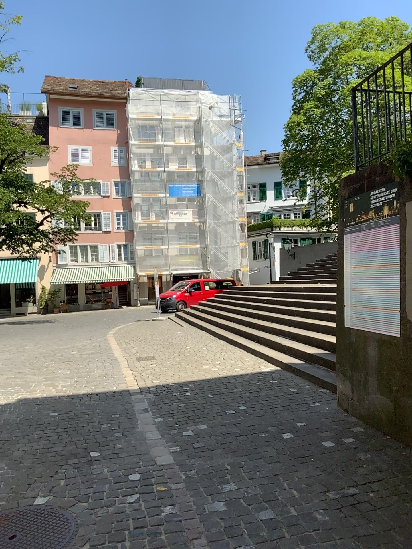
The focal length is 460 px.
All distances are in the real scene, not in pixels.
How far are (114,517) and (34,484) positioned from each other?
33.3 inches

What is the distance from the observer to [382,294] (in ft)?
13.1

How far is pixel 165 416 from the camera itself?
15.7ft

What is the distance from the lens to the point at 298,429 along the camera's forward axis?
163 inches

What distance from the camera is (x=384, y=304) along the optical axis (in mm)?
3977

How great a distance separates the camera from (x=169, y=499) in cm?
299

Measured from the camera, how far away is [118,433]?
433 cm

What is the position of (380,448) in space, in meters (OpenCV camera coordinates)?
(1.35, 1.37, 3.58)

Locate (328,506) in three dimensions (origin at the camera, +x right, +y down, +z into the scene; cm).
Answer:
(74, 142, 279)

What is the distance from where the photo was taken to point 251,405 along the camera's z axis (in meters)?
4.97

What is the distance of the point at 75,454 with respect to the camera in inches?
152

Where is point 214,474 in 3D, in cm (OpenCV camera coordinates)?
(6, 147, 334)

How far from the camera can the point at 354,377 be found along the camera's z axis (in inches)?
176

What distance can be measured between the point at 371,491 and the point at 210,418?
77.8 inches
